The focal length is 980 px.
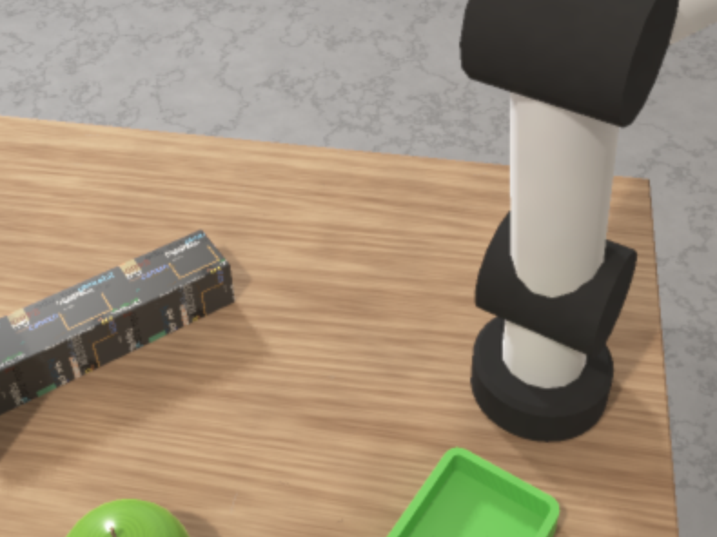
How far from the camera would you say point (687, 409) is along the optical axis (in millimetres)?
1763

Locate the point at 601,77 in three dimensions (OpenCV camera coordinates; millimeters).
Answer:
(102, -80, 409)

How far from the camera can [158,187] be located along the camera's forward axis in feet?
2.756

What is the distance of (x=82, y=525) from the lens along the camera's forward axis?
54.8cm

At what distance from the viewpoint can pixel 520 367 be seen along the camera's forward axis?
0.644m

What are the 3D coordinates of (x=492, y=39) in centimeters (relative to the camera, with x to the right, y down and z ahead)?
(5.9, -10.1, 42.6)

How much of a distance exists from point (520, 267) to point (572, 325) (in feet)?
0.147

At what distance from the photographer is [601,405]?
653 millimetres

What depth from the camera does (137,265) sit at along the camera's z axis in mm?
717

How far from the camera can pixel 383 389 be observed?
69.1cm

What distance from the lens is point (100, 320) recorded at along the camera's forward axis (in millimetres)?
681

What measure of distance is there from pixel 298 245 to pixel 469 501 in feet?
0.838
